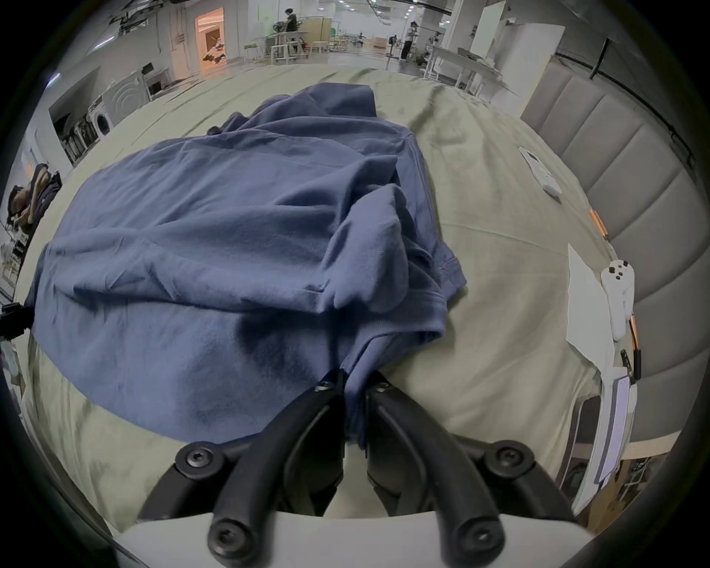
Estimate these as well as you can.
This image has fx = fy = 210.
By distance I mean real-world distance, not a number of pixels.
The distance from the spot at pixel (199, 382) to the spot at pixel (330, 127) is 243 millimeters.
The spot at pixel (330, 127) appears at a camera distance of 175 millimeters.
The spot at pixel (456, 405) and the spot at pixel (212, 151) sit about 298 millimeters from each other.
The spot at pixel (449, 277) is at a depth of 129 millimeters.
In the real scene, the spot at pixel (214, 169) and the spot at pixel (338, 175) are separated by 127 millimeters, point to point.
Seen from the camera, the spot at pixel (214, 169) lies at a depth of 150 millimeters.
